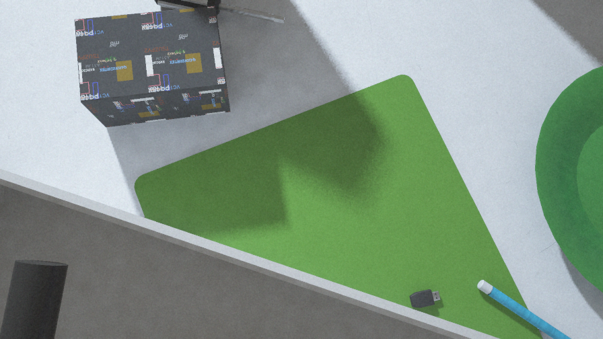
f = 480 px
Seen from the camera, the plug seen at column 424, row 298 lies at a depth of 44 cm.
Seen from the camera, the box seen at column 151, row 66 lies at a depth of 40 cm.
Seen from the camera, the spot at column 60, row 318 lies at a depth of 41 cm.
